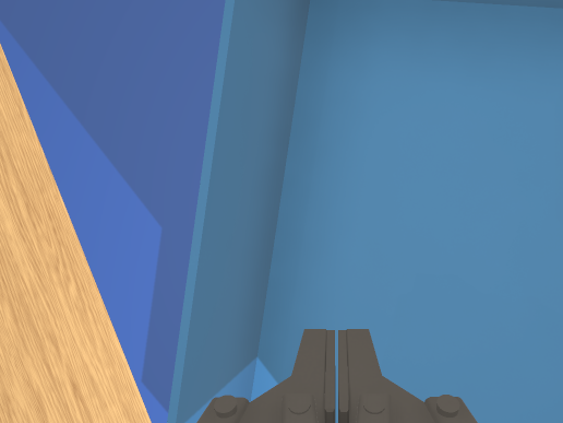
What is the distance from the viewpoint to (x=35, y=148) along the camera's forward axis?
3.633ft

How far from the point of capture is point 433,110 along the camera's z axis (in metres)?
0.19

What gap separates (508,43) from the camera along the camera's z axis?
0.18 metres

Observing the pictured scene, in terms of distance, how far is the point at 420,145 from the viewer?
0.19m

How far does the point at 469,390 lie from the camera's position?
0.614 feet

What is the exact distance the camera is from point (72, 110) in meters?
0.26

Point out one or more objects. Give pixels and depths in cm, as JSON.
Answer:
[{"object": "bin", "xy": [513, 203], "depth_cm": 18.2}]

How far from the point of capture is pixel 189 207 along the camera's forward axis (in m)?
0.23

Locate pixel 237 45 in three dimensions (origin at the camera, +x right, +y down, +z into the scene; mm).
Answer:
(-13, -54, 151)

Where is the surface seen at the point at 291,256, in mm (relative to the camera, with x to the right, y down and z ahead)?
(6, 22, 214)

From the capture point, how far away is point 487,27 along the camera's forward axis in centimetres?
18.5
